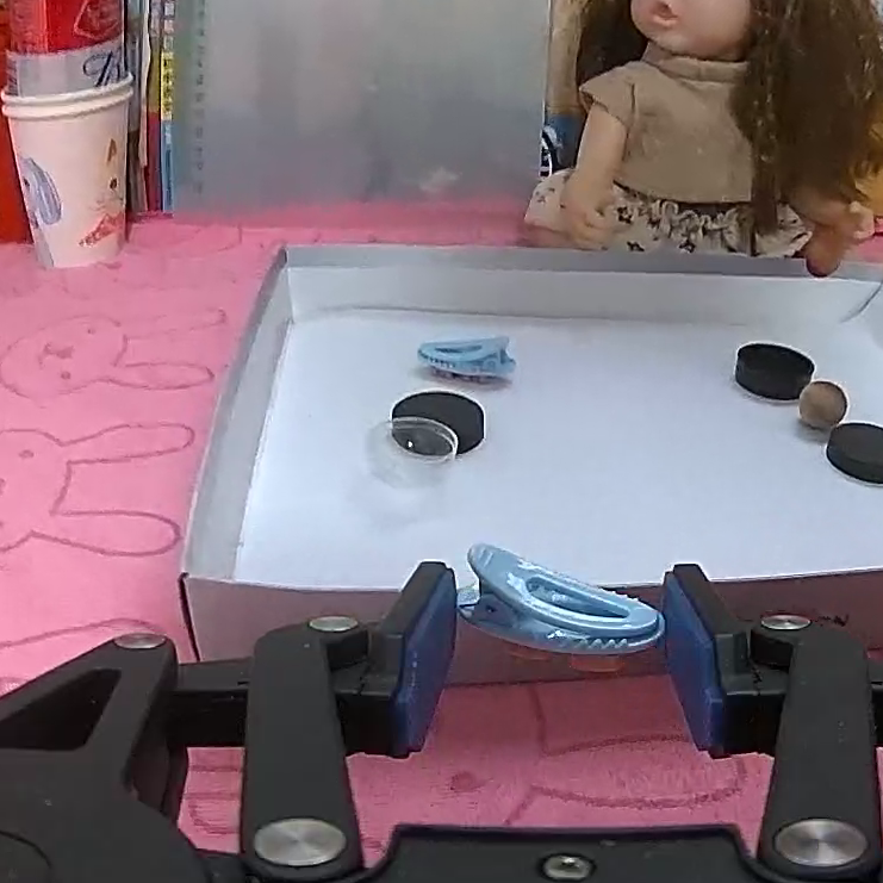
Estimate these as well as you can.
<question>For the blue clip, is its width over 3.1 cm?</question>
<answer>no</answer>
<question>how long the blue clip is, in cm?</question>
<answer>Somewhere around 3.3 cm.</answer>
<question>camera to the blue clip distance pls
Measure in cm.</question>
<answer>About 15.8 cm.</answer>
